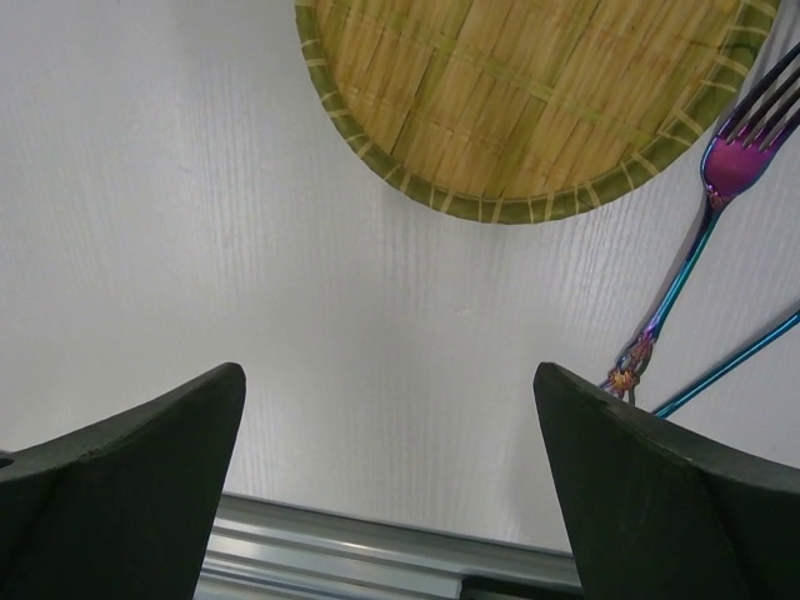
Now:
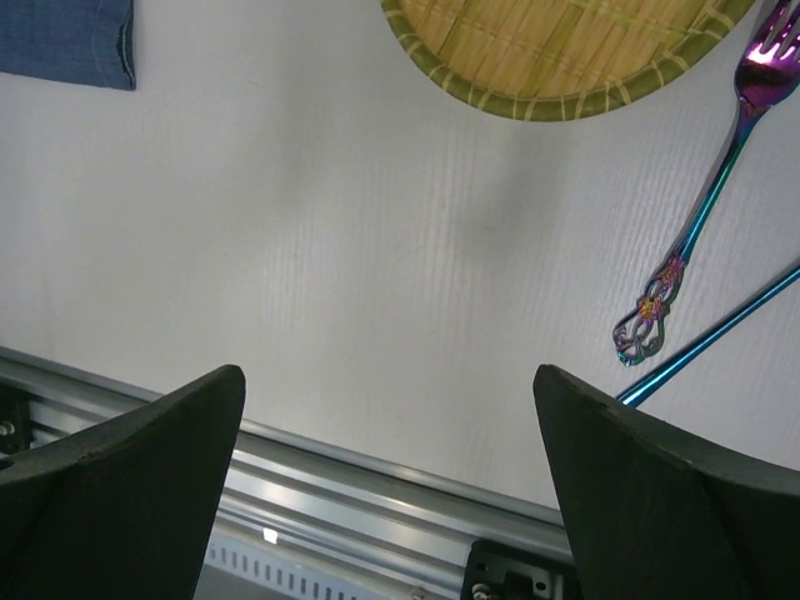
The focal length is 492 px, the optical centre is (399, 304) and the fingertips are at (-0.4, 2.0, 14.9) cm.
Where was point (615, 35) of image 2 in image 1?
[581, 132]
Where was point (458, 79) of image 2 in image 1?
[416, 181]
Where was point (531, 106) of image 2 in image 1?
[498, 209]
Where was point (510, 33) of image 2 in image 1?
[469, 127]
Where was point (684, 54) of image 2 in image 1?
[654, 158]
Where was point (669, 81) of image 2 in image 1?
[639, 185]
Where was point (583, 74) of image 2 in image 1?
[549, 173]
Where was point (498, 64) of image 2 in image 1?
[458, 162]
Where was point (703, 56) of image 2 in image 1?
[672, 162]
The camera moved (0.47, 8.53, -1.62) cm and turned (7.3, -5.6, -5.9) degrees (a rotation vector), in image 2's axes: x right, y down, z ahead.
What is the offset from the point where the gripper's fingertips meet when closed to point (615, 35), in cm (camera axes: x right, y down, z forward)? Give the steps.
Same point in image 1: (581, 132)
Lens distortion: small
Without the rotation = (581, 132) rotated by (-7.3, 5.6, 5.9) degrees = (645, 216)
Disparity in y = 216 − 35 = 181 px
Pixels from centre = 216 − 304 = -88 px
Depth = (focal length × move down − pixels from centre × move ahead) / disparity = (492 × 8.53 − (-88) × (-1.62)) / 181 = (4196.76 − 142.56) / 181 = 4054.2 / 181 = 22.4 cm
Right of the camera ≈ 10.0 cm
Down from the camera ≈ -12.4 cm
From the fingertips = (right, down, depth) − fingertips = (10.0, -12.4, 22.4) − (-0.4, 2.0, 14.9) = (10.4, -14.4, 7.5) cm
Is that point where the fingertips would close? no
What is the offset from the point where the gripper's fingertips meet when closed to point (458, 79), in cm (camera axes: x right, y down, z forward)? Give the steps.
Same point in image 1: (416, 181)
Lens distortion: small
Without the rotation = (416, 181) rotated by (-7.3, 5.6, 5.9) degrees = (473, 250)
Disparity in y = 250 − 79 = 171 px
Pixels from centre = 250 − 304 = -54 px
Depth = (focal length × move down − pixels from centre × move ahead) / disparity = (492 × 8.53 − (-54) × (-1.62)) / 171 = (4196.76 − 87.48) / 171 = 4109.28 / 171 = 24.0 cm
Right of the camera = (x − centre x) × depth / focal length = (458 − 399) × 24.0 / 492 = 2.9 cm
Down from the camera = (y − centre y) × depth / focal length = (79 − 304) × 24.0 / 492 = -11.0 cm
From the fingertips = (right, down, depth) − fingertips = (2.9, -11.0, 24.0) − (-0.4, 2.0, 14.9) = (3.3, -13.0, 9.1) cm
Is that point where the fingertips would close? no
